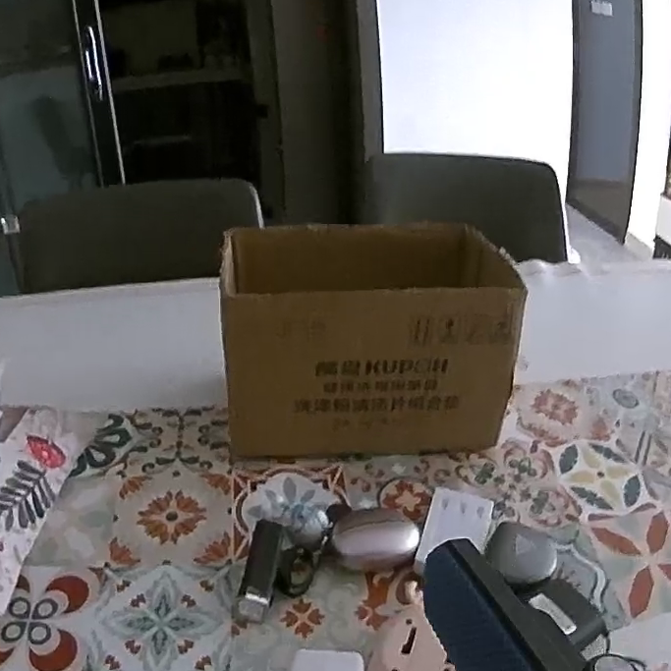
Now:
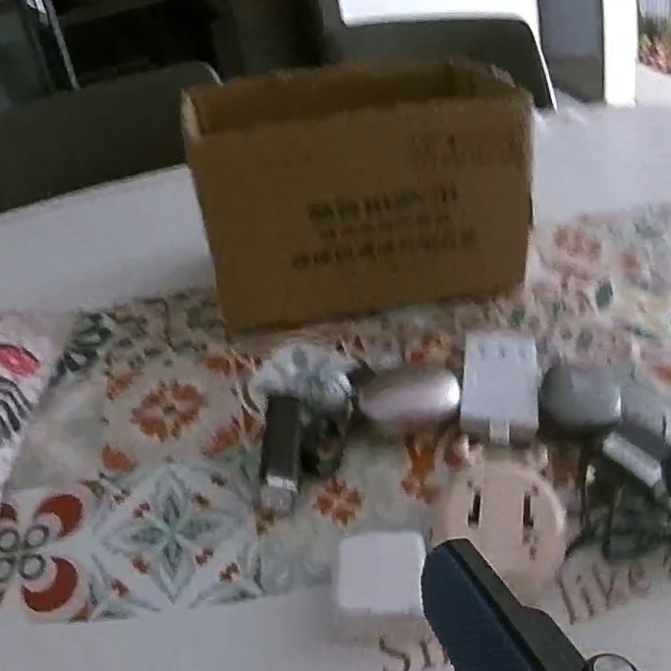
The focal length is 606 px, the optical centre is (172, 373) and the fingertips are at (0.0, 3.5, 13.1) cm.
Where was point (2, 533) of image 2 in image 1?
[15, 601]
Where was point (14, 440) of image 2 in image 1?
[37, 524]
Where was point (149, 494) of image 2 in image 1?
[146, 589]
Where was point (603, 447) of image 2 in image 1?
[531, 602]
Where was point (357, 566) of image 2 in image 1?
out of view
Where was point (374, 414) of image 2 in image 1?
[343, 549]
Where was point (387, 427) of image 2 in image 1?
[352, 562]
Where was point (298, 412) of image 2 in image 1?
[280, 538]
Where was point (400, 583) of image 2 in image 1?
out of view
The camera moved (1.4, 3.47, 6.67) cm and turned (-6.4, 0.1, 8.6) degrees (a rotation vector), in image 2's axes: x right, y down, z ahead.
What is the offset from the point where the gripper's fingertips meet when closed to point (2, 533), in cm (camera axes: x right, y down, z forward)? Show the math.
Match in image 1: (15, 601)
Lens distortion: significant, but it mostly cancels in the depth
Without the rotation = (15, 601) rotated by (6.4, -0.1, -8.6) degrees = (49, 547)
Parallax in x = 49 - 2 = 47 px
Pixels from centre = 49 - 172 = -123 px
Depth = (focal length × move right - pixels from centre × move ahead) / parallax = (606 × 1.4 - (-123) × 6.67) / 47 = (848.4 - (-820.41)) / 47 = 1668.81 / 47 = 35.5 cm
Right of the camera ≈ -10.5 cm
Down from the camera ≈ 9.9 cm
Offset = (right, down, depth) - fingertips = (-10.5, 9.9, 35.5) - (0.0, 3.5, 13.1) = (-10.5, 6.4, 22.4) cm
Between the fingers? no
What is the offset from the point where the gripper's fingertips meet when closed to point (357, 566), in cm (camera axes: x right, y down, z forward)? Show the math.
Match in image 1: out of view, so can't triangulate
Depth by eye ≈ 25.3 cm
Right of the camera ≈ 8.3 cm
Down from the camera ≈ 8.6 cm
Offset = (right, down, depth) - fingertips = (8.3, 8.6, 25.3) - (0.0, 3.5, 13.1) = (8.3, 5.1, 12.2) cm
Between the fingers? no
